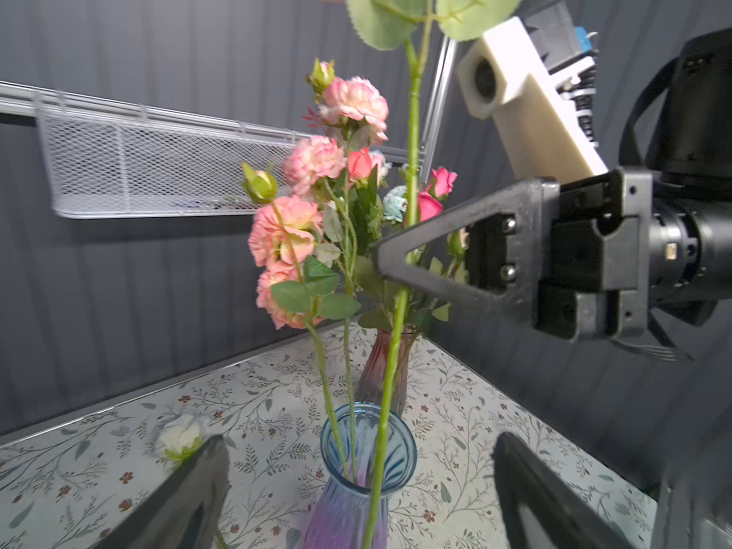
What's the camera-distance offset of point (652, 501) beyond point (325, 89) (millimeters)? 234 mm
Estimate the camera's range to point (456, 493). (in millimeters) 518 mm
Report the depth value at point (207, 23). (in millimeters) 459 mm
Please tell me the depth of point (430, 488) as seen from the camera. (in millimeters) 519 mm
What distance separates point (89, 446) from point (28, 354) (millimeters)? 165 mm
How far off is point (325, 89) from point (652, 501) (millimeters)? 848 mm
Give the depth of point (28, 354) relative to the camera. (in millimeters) 468 mm
